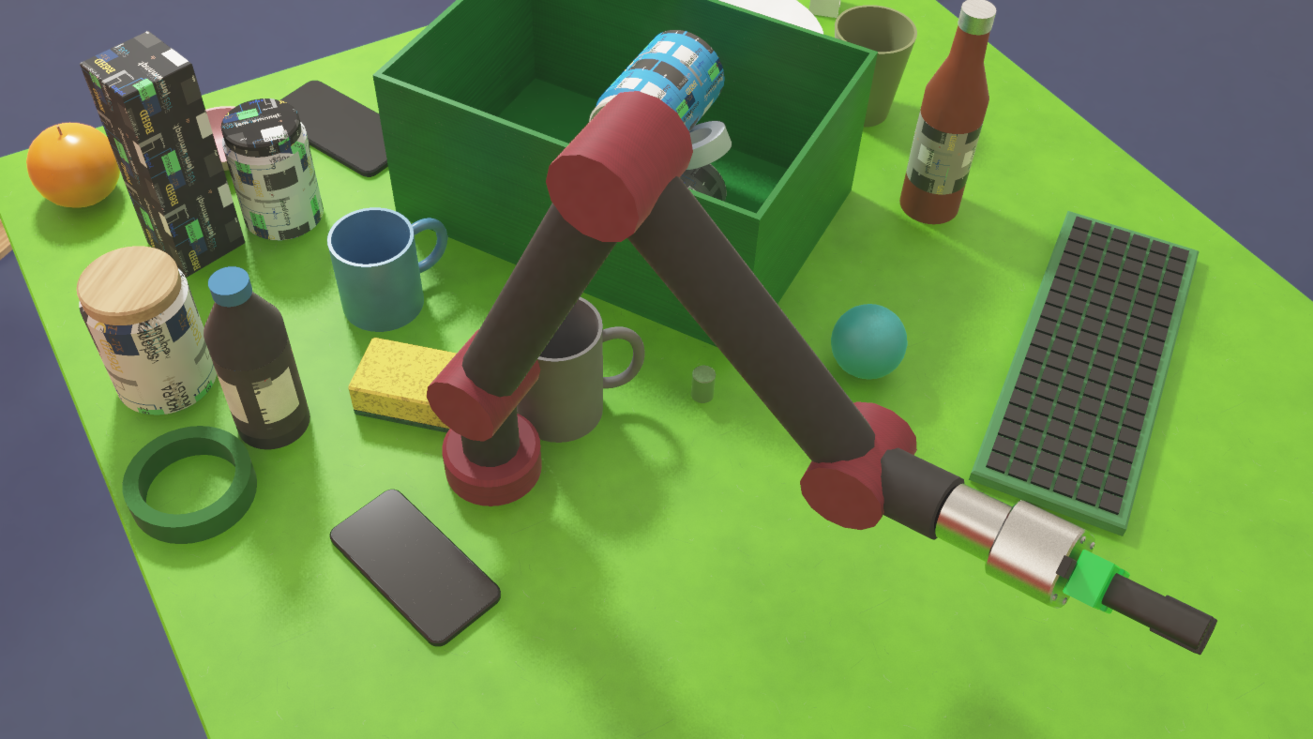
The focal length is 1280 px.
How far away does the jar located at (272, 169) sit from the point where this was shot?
46in
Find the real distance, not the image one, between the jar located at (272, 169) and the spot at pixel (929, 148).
24in
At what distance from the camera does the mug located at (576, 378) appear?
41in
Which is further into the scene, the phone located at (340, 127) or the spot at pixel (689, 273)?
the phone located at (340, 127)
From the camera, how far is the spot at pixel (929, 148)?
48in
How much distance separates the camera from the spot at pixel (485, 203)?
47in
